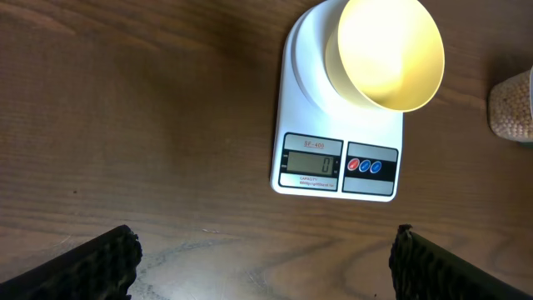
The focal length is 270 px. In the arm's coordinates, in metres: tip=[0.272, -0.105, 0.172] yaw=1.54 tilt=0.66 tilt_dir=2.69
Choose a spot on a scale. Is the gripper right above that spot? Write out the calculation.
Scale: at (337, 144)
Where the gripper would land: (211, 207)
Error right in the image ≈ 0.128 m
Error up in the image ≈ 0.066 m
Image right, in the arm's axes = (cos(yaw), sin(yaw)) = (cos(1.54), sin(1.54)) = (0.031, 1.000)
Image up, in the arm's axes = (-sin(yaw), cos(yaw)) = (-1.000, 0.031)
Move = error right × image right + error up × image up = 0.128 × (0.031, 1.000) + 0.066 × (-1.000, 0.031) = (-0.062, 0.130) m
Goal = tip + move = (0.272, -0.105) + (-0.062, 0.130) = (0.210, 0.025) m
Length of the move = √((-0.062)² + 0.130²) = 0.144 m
Lined up (within 0.02 m)? 0.144 ≥ 0.02, so no
